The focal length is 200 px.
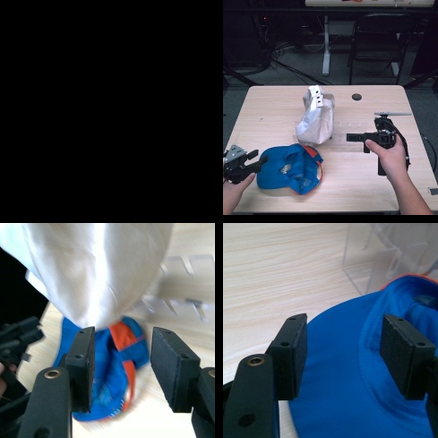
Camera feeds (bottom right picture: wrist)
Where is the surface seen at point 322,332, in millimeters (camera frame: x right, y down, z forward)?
(-7, 2, 169)

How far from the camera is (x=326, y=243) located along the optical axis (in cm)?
31.7

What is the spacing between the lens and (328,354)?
0.171 meters

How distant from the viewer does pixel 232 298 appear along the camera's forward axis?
22.8cm

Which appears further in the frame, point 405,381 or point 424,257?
point 424,257

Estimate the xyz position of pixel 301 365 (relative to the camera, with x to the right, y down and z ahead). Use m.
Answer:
(-0.013, 0.016, 0.089)

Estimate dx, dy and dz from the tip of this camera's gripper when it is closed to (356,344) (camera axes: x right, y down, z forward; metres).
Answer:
(0.013, 0.011, 0.070)

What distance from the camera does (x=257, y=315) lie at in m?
0.218

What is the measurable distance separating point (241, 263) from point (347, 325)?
18.5cm

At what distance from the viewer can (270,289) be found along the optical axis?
24.3 cm

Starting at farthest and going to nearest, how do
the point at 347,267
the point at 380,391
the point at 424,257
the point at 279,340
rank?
the point at 347,267 > the point at 424,257 > the point at 380,391 > the point at 279,340

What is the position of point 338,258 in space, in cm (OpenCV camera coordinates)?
(1.3, -11.0, 29.6)

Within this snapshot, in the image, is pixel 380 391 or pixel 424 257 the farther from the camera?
pixel 424 257

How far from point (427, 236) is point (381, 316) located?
0.365 feet

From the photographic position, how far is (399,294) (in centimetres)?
19.6

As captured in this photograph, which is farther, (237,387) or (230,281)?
(230,281)

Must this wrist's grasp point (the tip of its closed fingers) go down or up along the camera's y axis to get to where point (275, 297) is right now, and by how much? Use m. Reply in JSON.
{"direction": "up", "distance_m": 0.042}

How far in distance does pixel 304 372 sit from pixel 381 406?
7.1 centimetres

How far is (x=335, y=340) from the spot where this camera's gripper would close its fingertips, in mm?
63

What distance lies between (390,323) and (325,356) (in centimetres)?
8.4

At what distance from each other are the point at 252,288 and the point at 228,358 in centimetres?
9.6

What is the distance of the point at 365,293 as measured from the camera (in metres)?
0.238

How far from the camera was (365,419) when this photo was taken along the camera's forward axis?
15.8 cm

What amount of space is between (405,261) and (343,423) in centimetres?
18.3

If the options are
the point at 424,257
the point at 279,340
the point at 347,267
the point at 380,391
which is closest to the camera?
the point at 279,340

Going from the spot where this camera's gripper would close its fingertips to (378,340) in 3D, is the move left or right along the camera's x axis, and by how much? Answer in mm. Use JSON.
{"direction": "right", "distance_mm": 35}

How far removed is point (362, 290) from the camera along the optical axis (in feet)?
0.840
